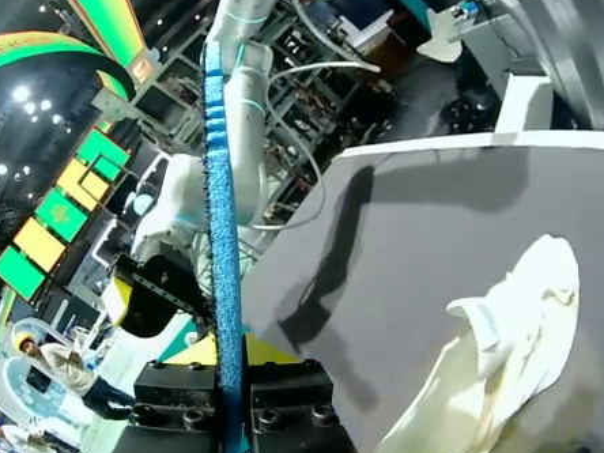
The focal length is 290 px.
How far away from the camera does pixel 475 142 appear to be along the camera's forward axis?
19.30 inches

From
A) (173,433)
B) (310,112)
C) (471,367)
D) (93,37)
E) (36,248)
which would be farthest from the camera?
(36,248)

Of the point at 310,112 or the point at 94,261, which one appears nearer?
the point at 310,112

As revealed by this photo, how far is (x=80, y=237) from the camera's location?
5084 millimetres

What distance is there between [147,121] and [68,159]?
16.191 feet

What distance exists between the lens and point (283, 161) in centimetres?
252.1

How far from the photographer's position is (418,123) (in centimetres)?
210.3

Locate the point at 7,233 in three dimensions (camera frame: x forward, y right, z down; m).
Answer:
(3.890, -6.489, 0.127)

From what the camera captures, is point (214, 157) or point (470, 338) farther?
point (470, 338)

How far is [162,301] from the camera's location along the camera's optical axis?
0.29m

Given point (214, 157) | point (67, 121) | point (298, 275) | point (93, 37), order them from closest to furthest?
point (214, 157), point (298, 275), point (93, 37), point (67, 121)

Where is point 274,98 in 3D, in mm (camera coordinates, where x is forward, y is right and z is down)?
(2318, -207, -1106)

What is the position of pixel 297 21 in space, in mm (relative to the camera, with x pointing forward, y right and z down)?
(2104, 51, -1824)

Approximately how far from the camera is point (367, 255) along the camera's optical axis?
0.56 m

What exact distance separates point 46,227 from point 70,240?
0.68 metres

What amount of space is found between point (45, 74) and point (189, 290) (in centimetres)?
526.7

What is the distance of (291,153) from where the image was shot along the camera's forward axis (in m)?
2.56

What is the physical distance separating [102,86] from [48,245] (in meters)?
3.85

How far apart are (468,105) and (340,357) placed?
6.411 ft

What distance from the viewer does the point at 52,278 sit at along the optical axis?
4.66 m

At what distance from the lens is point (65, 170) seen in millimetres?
4677

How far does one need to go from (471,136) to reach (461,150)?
4.6 cm

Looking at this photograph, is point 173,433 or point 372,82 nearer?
point 173,433
